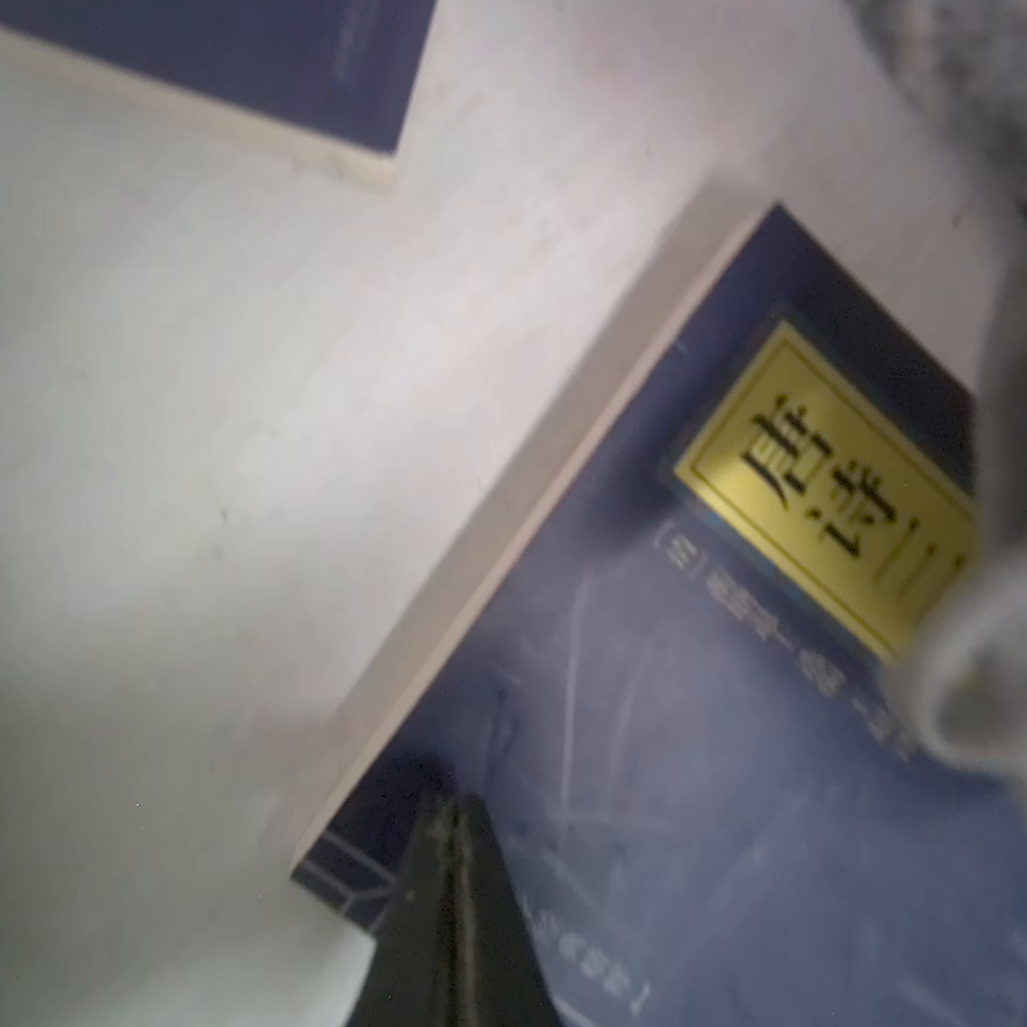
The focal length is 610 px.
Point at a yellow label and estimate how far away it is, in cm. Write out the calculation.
Location: (805, 469)
Endpoints: (774, 564), (896, 427)
Span in the image = sqrt((896 - 774)**2 + (564 - 427)**2) = 183 px
Real span ~ 3.2 cm
Depth = focal length * real span / span in the image = 610 * 3.2 / 183 = 10.7 cm
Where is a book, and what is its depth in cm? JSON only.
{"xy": [722, 532], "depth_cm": 11.0}
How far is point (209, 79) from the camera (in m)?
0.105
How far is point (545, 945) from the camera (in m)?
0.109
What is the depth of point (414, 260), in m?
0.111
